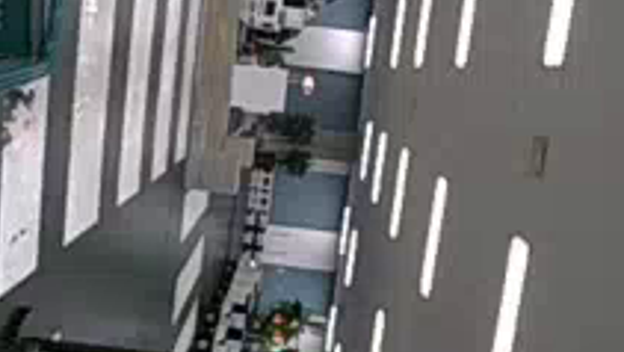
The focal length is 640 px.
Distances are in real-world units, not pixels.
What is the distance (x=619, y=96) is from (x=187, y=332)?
628.4 centimetres

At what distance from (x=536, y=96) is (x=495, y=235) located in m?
1.11

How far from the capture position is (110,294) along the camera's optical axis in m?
4.23

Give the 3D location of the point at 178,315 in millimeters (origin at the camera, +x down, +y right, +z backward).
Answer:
(1575, -1521, -7258)

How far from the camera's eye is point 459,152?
6.20 meters

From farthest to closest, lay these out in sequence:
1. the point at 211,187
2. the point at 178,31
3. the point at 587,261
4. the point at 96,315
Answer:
1. the point at 211,187
2. the point at 178,31
3. the point at 96,315
4. the point at 587,261

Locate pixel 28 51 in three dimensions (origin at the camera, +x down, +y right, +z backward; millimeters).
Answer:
(-93, -213, -466)

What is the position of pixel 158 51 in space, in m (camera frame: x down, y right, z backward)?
(-0.929, -1.153, -4.709)

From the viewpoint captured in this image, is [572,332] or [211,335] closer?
[572,332]

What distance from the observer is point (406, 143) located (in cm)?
891.4

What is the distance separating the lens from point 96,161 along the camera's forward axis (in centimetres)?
353.1

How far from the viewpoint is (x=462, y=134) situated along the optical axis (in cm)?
620.3

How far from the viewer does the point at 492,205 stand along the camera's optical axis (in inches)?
200.58

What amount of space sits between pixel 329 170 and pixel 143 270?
9462 mm

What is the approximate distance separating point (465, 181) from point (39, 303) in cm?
402.2

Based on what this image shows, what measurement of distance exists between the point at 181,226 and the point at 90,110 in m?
3.50

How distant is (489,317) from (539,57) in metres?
1.92

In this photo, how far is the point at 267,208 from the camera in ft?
48.11

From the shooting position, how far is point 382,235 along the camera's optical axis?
9619 millimetres

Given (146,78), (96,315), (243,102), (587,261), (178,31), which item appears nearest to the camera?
(587,261)

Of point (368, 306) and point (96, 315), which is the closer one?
point (96, 315)

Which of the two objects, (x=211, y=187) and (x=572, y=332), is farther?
(x=211, y=187)

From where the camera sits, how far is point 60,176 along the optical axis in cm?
301.4
